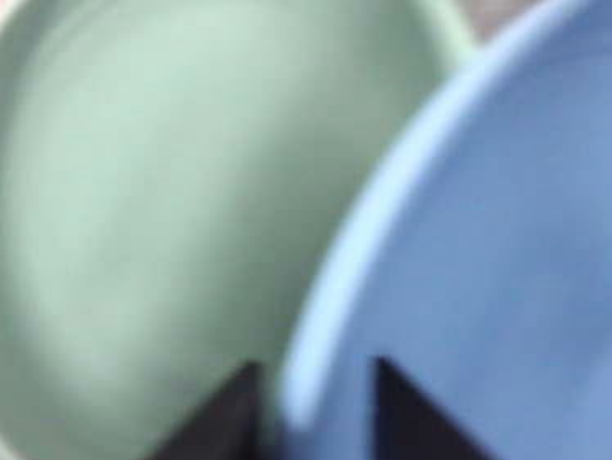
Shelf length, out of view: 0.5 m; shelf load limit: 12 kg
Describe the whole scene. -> A close-up view shows a rounded pale green object on the left, partly covered by a blue object with a lighter curved rim on the right. Two dark, blurry shapes that look like gripper tips poke in at the bottom edge. A small patch of brownish-grey background shows at the top.
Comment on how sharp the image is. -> The image is very blurry, with soft edges and little fine detail.
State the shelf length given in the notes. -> 0.5 m
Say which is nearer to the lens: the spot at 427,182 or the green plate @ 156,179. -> The spot at 427,182
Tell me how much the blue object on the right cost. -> Can't tell from the photo.
